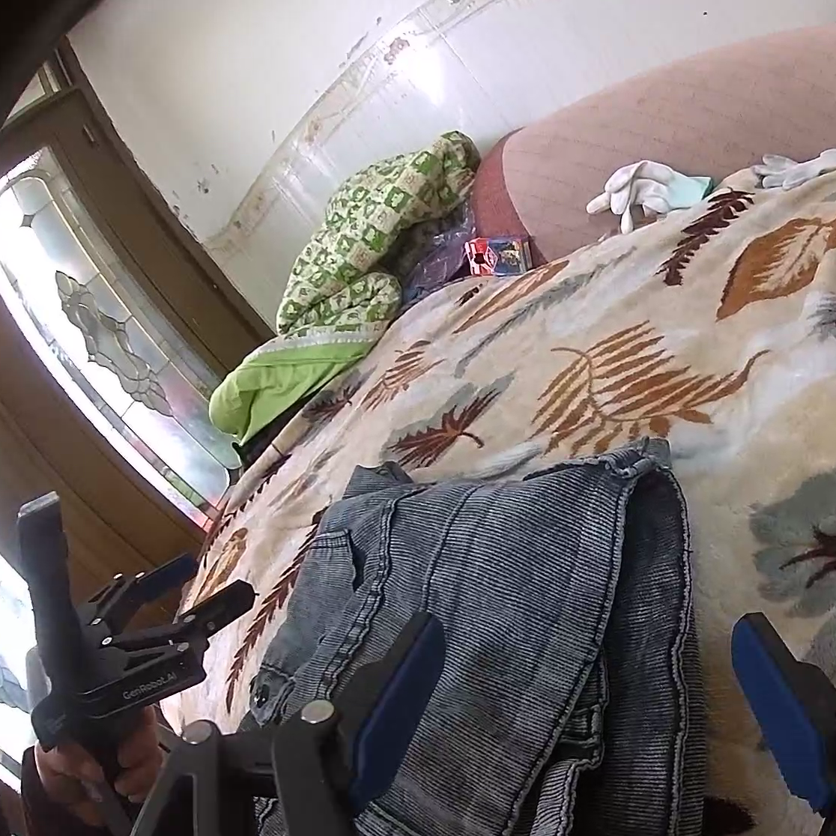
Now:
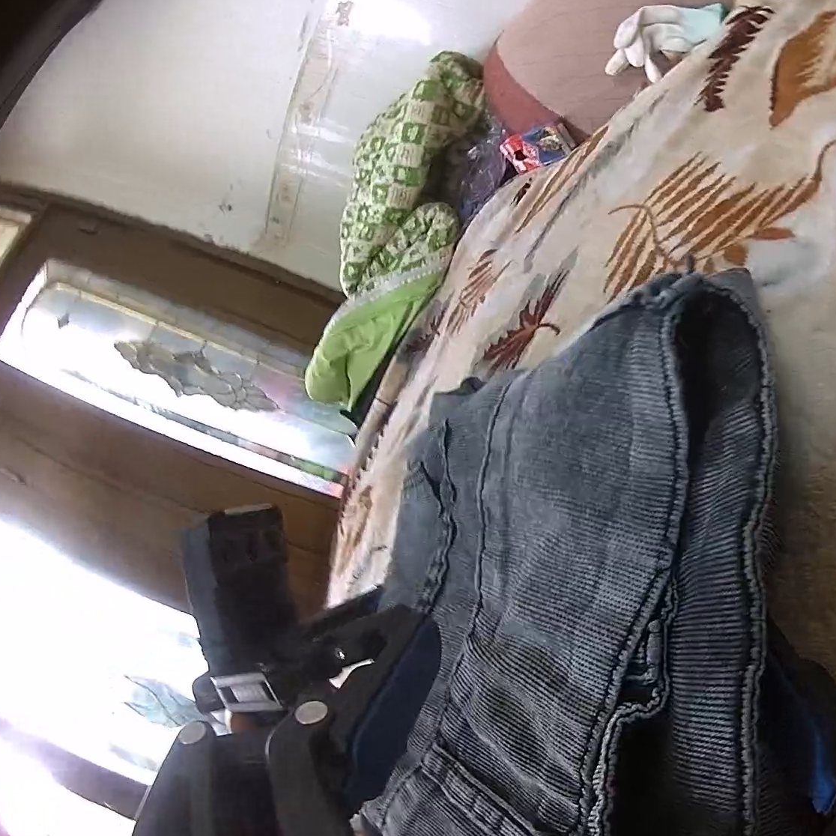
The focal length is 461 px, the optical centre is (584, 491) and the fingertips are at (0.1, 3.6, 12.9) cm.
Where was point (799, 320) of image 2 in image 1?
[701, 492]
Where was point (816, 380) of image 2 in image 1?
[708, 541]
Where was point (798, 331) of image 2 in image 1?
[699, 501]
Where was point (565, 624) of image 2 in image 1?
[512, 694]
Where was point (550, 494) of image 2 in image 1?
[508, 594]
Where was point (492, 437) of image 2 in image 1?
[449, 533]
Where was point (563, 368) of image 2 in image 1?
[528, 497]
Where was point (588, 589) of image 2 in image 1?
[529, 669]
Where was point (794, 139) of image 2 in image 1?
[733, 335]
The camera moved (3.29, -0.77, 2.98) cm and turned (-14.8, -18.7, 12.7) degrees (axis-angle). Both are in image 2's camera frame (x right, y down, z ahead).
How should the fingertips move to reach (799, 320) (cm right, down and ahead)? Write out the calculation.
Match in image 1: (701, 492)
Lens distortion: too large to triangulate
Estimated depth ≈ 12.8 cm
Right of the camera ≈ 6.8 cm
Down from the camera ≈ -5.4 cm
Offset = (right, down, depth) − fingertips = (6.8, -5.4, 12.8) − (0.1, 3.6, 12.9) = (6.7, -9.0, -0.1) cm
Between the fingers? no
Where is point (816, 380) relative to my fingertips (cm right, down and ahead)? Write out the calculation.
Match in image 1: (708, 541)
Lens distortion: too large to triangulate
Estimated depth ≈ 11.5 cm
Right of the camera ≈ 6.5 cm
Down from the camera ≈ -3.1 cm
Offset = (right, down, depth) − fingertips = (6.5, -3.1, 11.5) − (0.1, 3.6, 12.9) = (6.4, -6.7, -1.4) cm
Between the fingers? no
